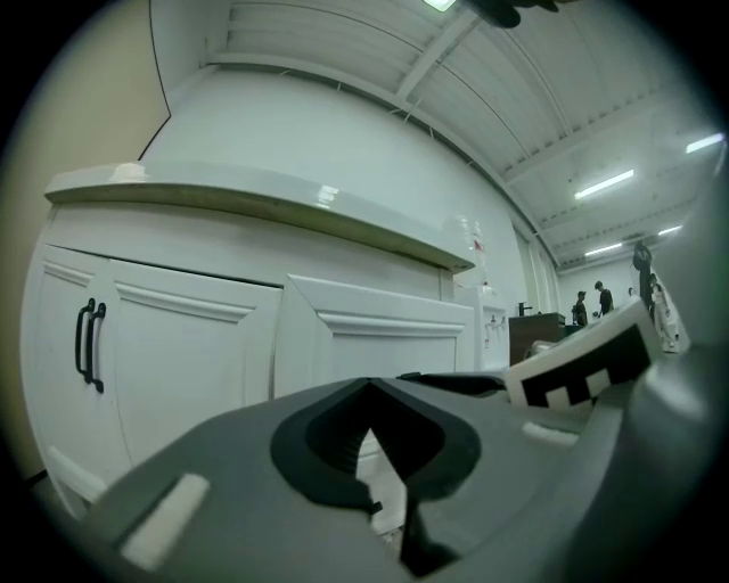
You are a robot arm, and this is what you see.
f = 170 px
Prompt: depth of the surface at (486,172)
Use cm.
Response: The depth is 182.4 cm.

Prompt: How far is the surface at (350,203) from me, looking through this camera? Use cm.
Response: It's roughly 22.9 cm from the lens.

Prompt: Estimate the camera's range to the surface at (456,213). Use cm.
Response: It's roughly 127.0 cm from the lens.

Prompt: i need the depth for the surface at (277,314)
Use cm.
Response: I'd say 20.4 cm.

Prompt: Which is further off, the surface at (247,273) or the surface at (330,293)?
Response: The surface at (247,273), it's more distant.

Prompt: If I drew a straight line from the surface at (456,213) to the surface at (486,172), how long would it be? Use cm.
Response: About 148.9 cm apart.

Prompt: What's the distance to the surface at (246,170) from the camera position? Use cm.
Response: 17.2 cm, roughly.

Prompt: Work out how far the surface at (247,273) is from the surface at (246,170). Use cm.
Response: Around 14.0 cm, point to point.

